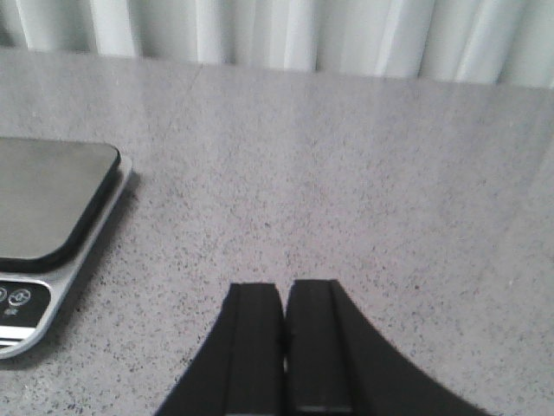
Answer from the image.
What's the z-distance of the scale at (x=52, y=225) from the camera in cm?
29.3 centimeters
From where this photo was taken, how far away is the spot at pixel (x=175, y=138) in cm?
46.8 centimeters
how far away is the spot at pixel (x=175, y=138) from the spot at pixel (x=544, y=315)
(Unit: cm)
37.2 centimeters
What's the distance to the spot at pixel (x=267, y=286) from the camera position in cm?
10.6 centimeters
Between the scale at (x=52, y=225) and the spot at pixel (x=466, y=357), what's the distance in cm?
28.4 centimeters
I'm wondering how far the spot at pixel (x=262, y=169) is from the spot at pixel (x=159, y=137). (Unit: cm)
12.7 centimeters
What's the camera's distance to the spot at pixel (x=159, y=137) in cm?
46.8 centimeters
